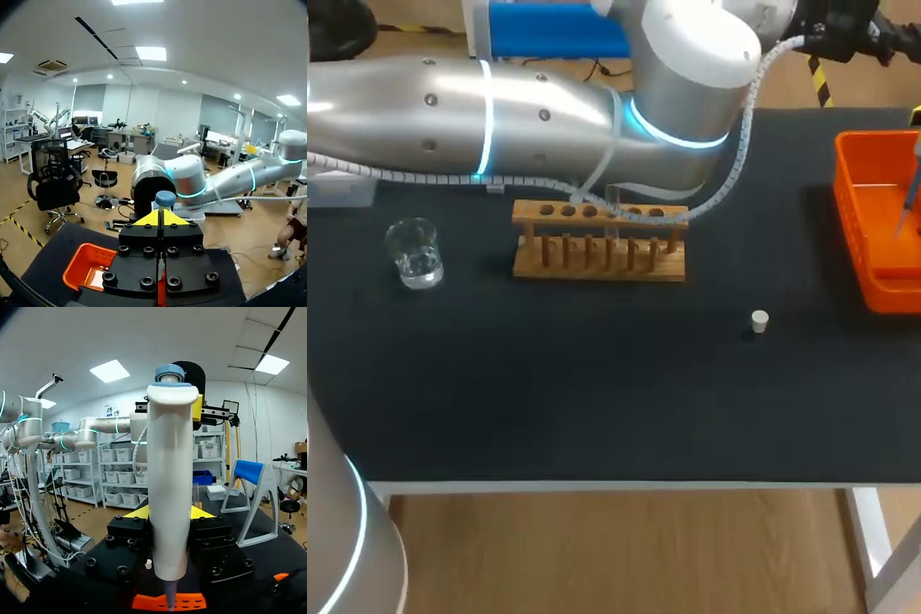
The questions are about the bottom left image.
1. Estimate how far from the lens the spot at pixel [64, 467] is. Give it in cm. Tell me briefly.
The distance from the camera to the spot at pixel [64, 467] is 319.7 cm.
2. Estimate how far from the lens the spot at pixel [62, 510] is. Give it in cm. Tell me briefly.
The distance from the camera to the spot at pixel [62, 510] is 232.8 cm.
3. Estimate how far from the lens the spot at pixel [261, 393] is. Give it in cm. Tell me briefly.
The distance from the camera to the spot at pixel [261, 393] is 206.6 cm.
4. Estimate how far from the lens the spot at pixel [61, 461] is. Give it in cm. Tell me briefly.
The distance from the camera to the spot at pixel [61, 461] is 292.3 cm.
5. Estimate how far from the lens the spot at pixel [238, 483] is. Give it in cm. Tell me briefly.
The distance from the camera to the spot at pixel [238, 483] is 197.4 cm.
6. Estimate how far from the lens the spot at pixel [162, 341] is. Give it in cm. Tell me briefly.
The distance from the camera to the spot at pixel [162, 341] is 136.1 cm.
